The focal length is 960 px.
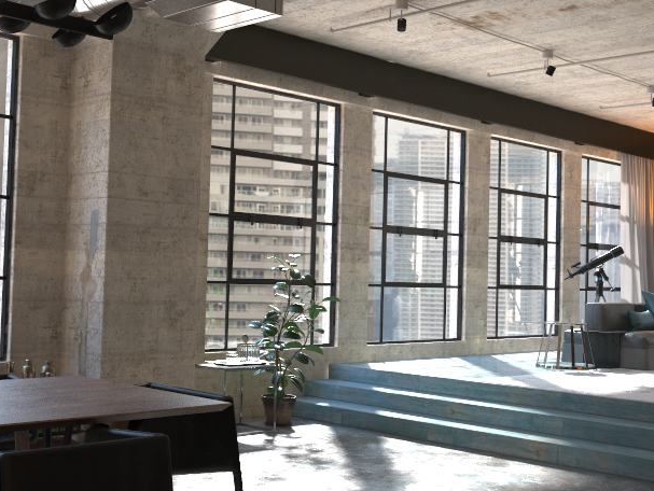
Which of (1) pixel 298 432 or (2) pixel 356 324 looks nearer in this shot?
(1) pixel 298 432

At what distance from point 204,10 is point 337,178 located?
4.05m

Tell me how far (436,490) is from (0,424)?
340 centimetres

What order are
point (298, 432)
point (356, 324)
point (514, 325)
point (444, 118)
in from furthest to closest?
point (514, 325), point (444, 118), point (356, 324), point (298, 432)

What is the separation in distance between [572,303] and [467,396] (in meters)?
5.23

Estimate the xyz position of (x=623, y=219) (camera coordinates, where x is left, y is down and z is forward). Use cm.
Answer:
(-429, -39, 1420)

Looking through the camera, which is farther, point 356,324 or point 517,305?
point 517,305

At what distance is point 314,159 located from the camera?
9765mm

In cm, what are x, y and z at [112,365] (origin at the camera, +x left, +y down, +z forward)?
(163, 92, 721)

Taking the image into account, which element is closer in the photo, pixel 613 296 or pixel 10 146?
pixel 10 146

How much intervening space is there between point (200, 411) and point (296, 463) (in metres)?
2.76

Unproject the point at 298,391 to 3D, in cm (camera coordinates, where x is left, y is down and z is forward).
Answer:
(28, 145, 950)

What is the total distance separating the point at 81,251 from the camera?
739cm

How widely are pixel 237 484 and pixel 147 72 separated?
3.80 m

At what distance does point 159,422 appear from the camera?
445cm

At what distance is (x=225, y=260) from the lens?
8887mm

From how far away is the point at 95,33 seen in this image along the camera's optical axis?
15.1 feet

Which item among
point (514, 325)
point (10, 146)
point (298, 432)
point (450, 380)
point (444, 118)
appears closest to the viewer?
point (10, 146)

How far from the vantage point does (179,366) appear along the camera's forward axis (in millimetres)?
7678

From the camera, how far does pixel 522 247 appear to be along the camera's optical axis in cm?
1261

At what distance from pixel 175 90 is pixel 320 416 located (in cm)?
331

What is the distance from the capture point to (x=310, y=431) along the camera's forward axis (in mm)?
8328

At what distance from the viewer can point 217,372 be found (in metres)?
8.72
